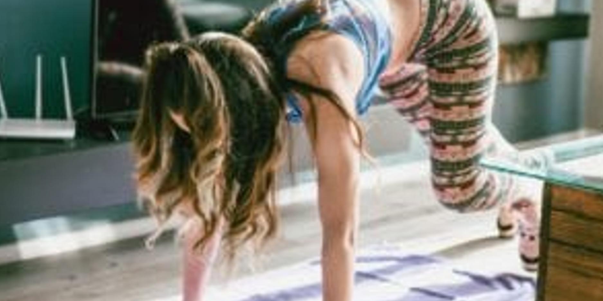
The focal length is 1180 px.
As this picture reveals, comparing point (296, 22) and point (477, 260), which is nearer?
point (296, 22)

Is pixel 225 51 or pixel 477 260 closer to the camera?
pixel 225 51

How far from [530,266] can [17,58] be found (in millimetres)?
1481

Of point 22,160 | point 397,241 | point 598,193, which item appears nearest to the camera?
point 598,193

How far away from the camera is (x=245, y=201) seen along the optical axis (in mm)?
2128

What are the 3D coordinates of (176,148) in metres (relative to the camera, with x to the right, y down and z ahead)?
(-0.22, 0.00, 2.04)

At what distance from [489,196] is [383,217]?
41.2 inches

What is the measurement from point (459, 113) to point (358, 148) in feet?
1.50

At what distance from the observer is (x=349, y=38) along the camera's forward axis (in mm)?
2216

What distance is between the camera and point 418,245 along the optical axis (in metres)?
3.43

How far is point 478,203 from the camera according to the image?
107 inches

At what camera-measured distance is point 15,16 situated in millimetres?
3184

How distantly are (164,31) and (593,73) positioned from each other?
92.4 inches

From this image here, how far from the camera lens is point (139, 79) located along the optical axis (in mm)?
3229

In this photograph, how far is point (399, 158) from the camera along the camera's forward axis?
170 inches

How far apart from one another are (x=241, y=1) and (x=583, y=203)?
165cm

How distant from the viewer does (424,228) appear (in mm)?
3608

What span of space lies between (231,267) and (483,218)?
1.35 m

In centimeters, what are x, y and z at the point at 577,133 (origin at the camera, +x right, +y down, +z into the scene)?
(119, -7, 505)

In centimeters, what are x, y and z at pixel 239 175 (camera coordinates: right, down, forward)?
(-11, 4, 211)

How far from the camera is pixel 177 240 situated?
103 inches

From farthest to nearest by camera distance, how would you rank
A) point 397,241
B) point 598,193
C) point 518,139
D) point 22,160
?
point 518,139 → point 397,241 → point 22,160 → point 598,193

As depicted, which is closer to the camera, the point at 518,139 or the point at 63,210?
the point at 63,210
